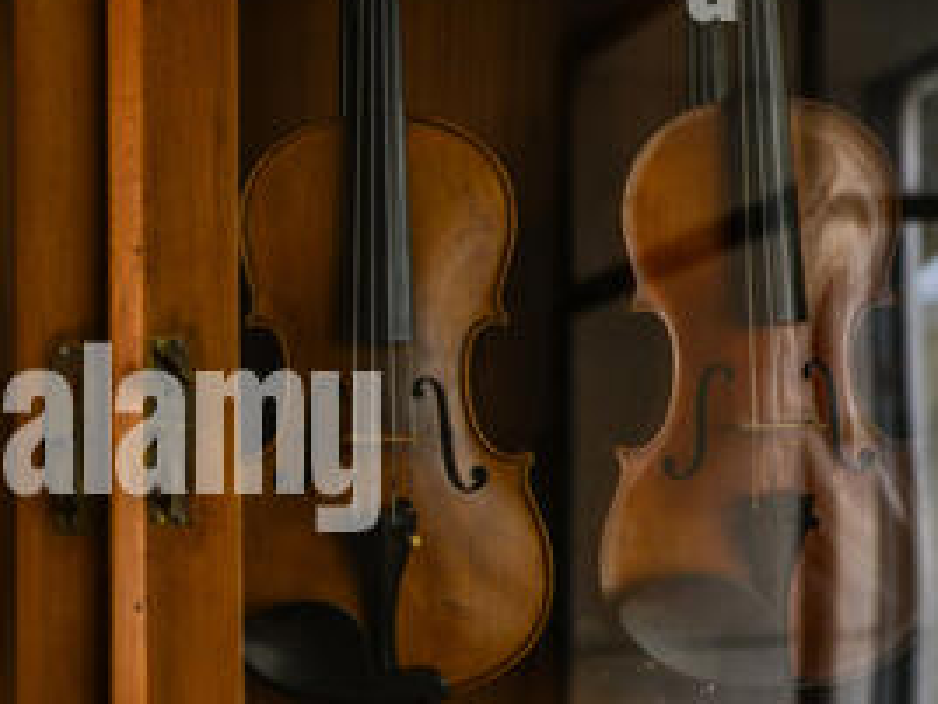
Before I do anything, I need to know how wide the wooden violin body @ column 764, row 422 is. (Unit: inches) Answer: It measures about 6.7 in.
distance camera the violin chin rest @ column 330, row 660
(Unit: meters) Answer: Somewhere near 1.354 m.
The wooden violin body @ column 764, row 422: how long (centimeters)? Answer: Best guess, 35.1 cm.
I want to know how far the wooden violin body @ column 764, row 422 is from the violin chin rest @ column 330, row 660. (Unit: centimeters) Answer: My estimate is 30.1 cm.
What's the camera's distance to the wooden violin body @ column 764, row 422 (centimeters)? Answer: Depth: 136.7 cm.
